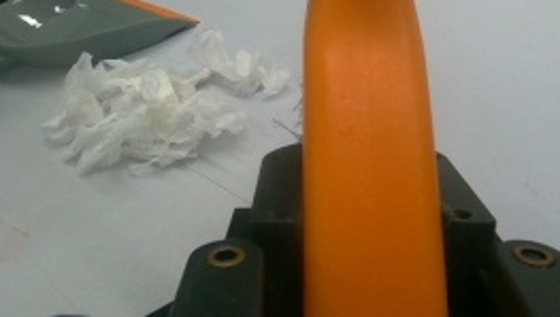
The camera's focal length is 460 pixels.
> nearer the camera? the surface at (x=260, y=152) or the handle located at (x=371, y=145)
The handle located at (x=371, y=145), by the look of it.
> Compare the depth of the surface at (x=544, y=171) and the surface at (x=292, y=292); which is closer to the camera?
The surface at (x=292, y=292), it seems.
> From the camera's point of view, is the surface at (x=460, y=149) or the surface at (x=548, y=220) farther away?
the surface at (x=460, y=149)
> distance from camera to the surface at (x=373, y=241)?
Around 0.071 meters.
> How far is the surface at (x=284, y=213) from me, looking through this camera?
Around 0.080 meters.
